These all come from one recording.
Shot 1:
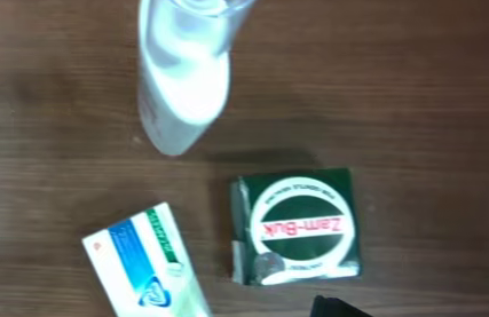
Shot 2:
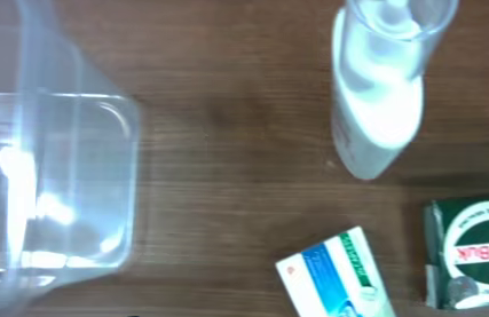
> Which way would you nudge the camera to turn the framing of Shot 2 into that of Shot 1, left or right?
right
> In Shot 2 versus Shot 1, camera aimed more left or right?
left
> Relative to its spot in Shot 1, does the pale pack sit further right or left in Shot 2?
right
